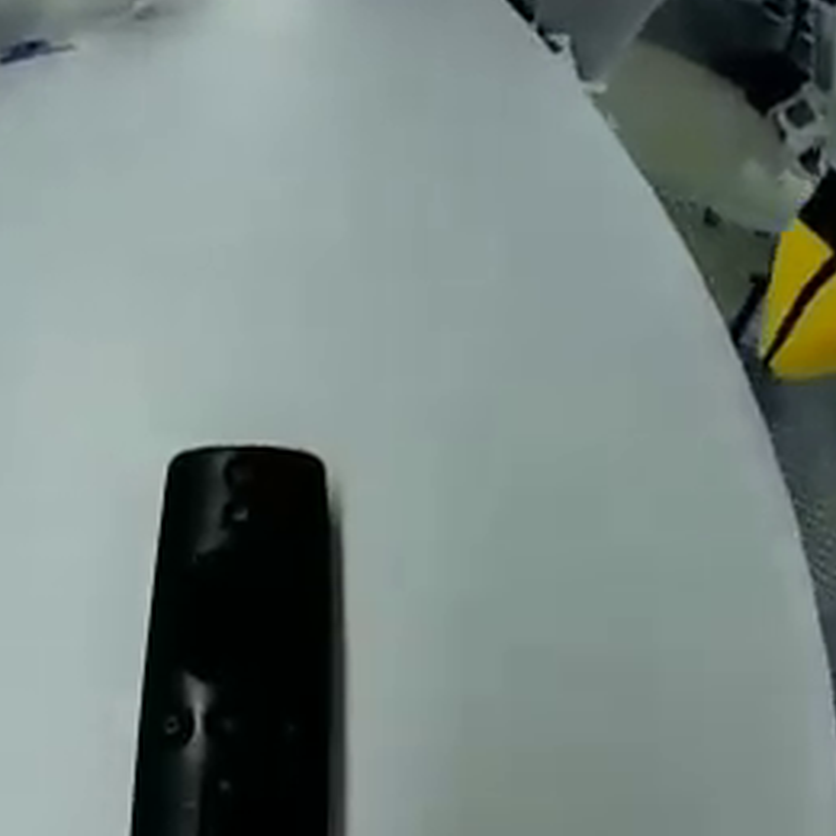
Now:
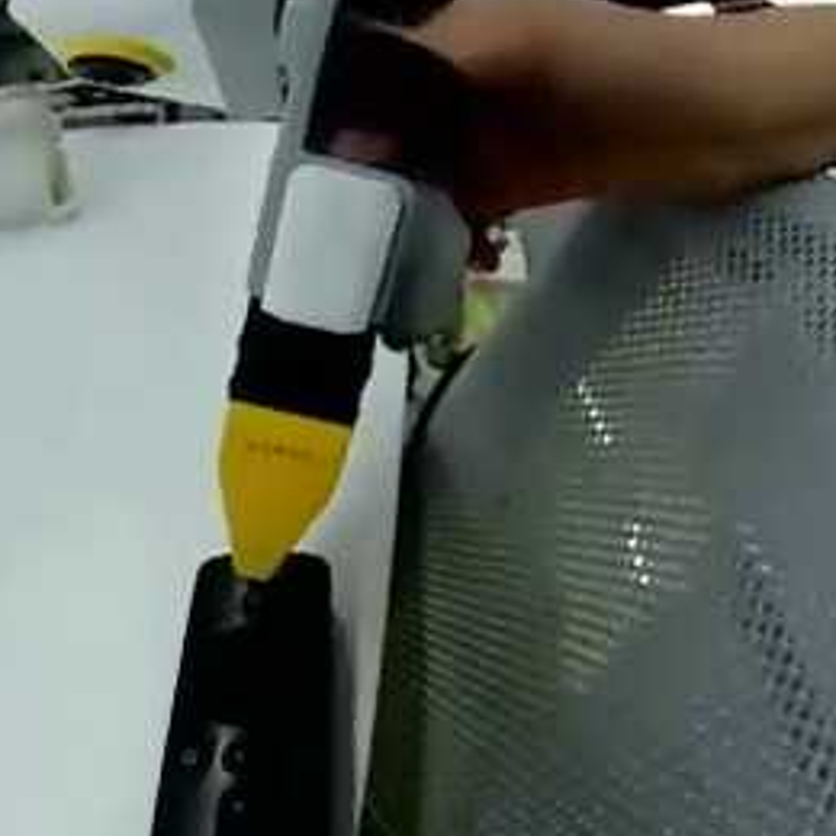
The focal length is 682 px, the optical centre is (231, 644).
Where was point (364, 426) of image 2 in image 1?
[696, 324]
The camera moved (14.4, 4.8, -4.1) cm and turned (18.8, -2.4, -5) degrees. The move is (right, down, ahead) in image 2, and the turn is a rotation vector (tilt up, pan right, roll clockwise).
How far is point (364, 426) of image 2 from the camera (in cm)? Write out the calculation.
Same point in image 1: (696, 324)
Lens distortion: too large to triangulate
Depth by eye: about 25.9 cm
